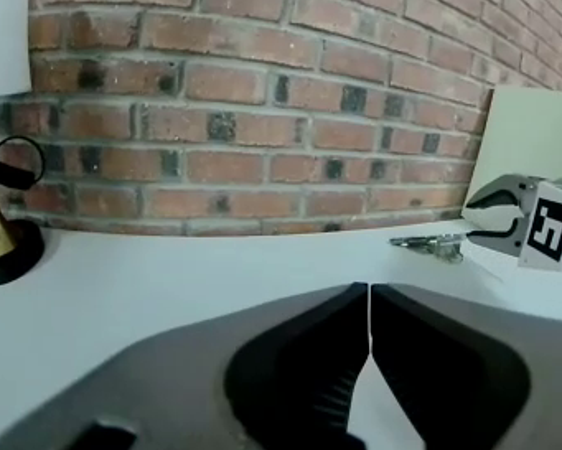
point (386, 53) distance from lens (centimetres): 30
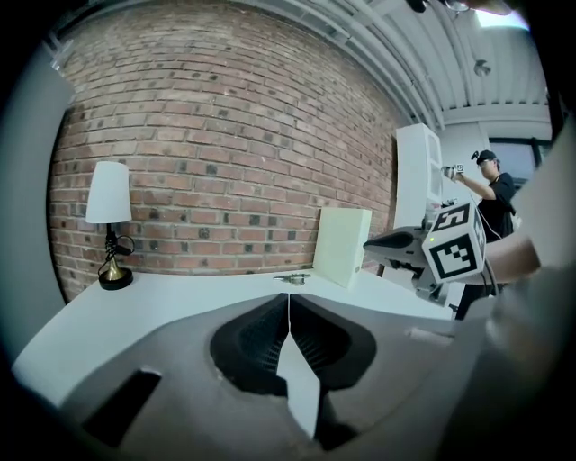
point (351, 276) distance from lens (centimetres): 50
